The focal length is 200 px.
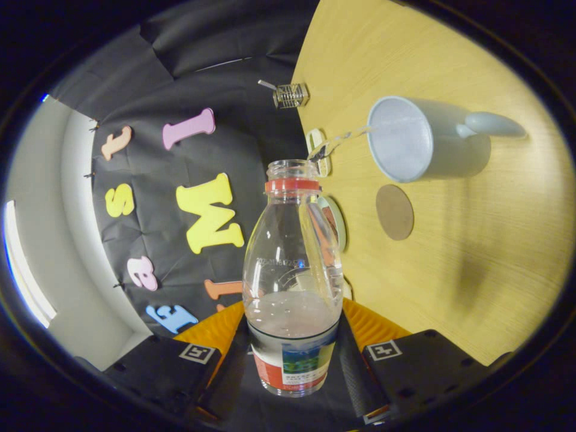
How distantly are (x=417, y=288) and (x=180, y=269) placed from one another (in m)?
1.018

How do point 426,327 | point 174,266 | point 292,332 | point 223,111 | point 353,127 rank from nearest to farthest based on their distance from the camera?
point 292,332, point 426,327, point 353,127, point 223,111, point 174,266

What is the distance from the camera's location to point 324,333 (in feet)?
0.295

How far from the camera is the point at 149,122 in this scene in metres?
0.753

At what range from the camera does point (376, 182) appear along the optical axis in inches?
12.03

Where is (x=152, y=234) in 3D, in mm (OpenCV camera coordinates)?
(-717, 106, 860)

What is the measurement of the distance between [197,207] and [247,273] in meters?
0.829

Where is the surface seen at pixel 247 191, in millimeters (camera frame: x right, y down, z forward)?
(-169, -120, 807)

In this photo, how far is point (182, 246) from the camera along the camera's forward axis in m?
0.861

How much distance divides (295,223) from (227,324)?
8.1 cm

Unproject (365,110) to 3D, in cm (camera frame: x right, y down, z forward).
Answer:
(12.5, -20.0, 26.0)

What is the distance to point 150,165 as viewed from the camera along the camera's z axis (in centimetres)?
80.3

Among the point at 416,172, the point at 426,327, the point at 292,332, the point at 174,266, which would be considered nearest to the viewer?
the point at 292,332

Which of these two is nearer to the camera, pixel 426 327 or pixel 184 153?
pixel 426 327

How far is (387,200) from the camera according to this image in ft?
0.934

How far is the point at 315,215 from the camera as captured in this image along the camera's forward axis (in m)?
0.104

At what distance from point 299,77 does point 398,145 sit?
2.073 feet

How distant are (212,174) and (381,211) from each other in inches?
28.53

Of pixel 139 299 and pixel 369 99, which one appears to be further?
pixel 139 299

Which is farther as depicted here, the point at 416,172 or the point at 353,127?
the point at 353,127

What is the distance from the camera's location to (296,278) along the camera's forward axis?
0.302 ft

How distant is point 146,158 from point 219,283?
0.846 m

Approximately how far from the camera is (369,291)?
1.400ft
